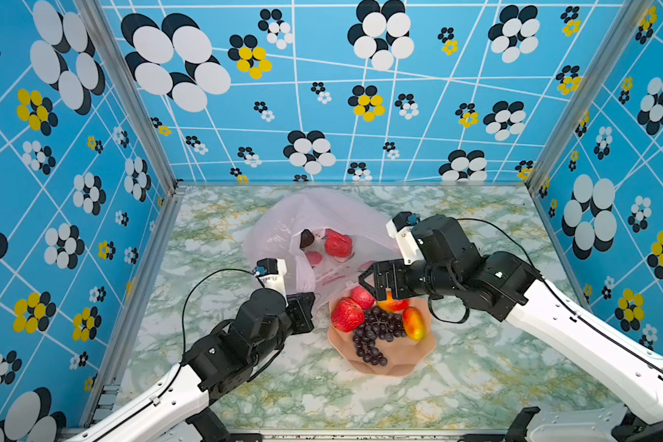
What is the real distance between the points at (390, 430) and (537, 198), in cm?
88.3
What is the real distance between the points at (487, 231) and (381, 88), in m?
0.514
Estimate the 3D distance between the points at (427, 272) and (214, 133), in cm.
79.6
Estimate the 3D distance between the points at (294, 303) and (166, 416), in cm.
25.6
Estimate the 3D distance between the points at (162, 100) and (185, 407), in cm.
82.4
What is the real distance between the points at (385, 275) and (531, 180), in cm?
83.7
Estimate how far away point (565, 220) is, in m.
1.110
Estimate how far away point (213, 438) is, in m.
0.648
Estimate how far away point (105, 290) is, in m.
0.934
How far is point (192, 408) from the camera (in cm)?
51.3
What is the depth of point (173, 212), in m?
1.186
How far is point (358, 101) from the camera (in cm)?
105.1
